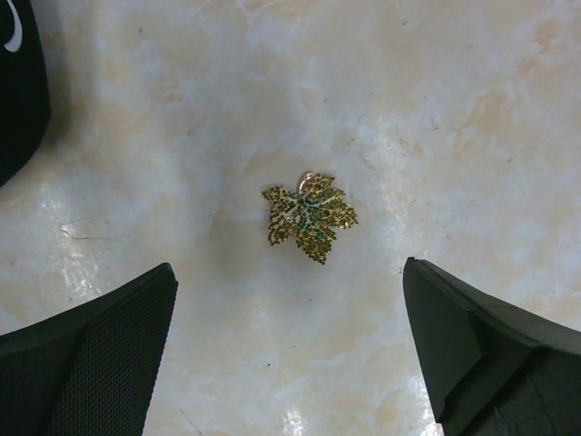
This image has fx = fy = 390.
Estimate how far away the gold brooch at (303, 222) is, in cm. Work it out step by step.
Real size: about 4.2 cm
Edge pixels: (268, 237), (349, 205)
Size in the image = sqrt((349 - 268)^2 + (237 - 205)^2) = 87 px
Distance from the camera = focal length * real size / size in the image = 390 * 4.2 / 87 = 18.8 cm
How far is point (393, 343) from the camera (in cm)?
21.1
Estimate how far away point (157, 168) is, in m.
0.175
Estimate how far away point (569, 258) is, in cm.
22.0
